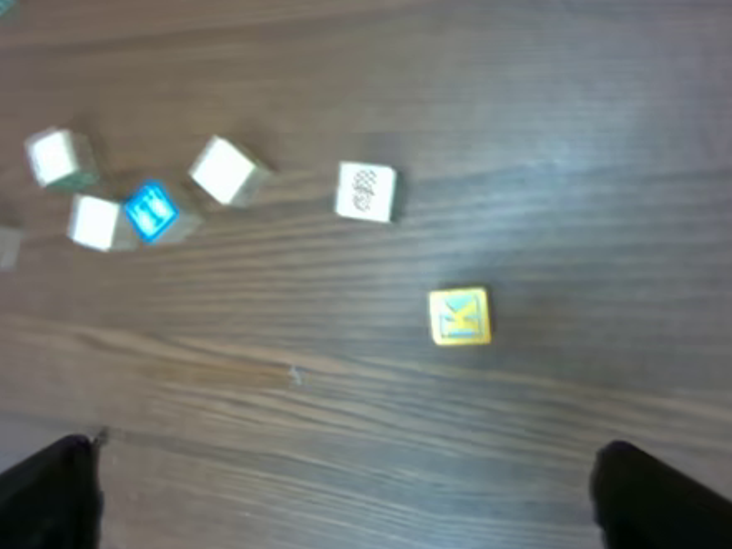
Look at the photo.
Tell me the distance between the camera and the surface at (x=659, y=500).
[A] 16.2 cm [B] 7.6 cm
[B]
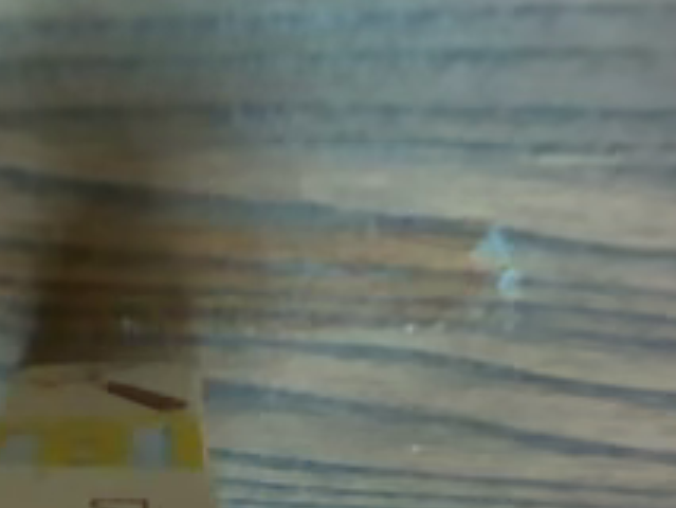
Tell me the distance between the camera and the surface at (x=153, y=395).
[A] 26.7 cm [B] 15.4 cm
[B]
